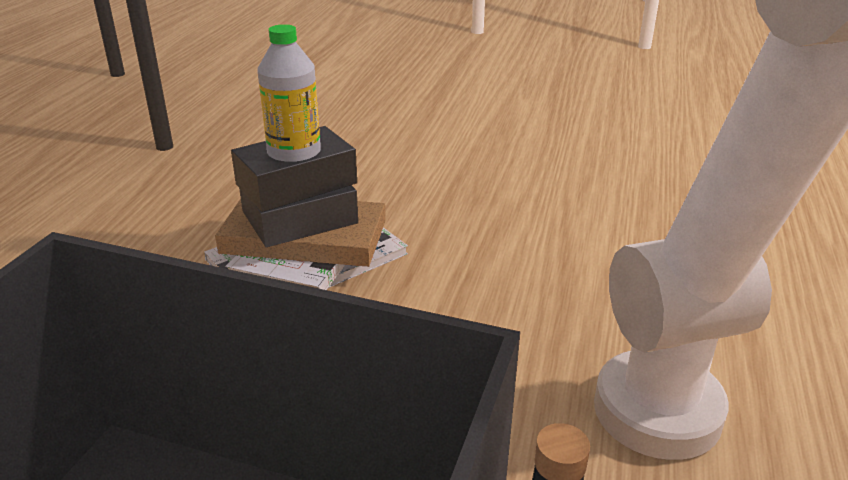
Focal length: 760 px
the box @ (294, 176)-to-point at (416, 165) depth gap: 33.0 cm
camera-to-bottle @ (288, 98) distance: 84.8 cm
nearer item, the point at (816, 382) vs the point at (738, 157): the point at (738, 157)
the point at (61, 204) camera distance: 111.1 cm
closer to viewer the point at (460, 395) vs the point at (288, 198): the point at (460, 395)
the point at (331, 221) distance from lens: 93.8 cm
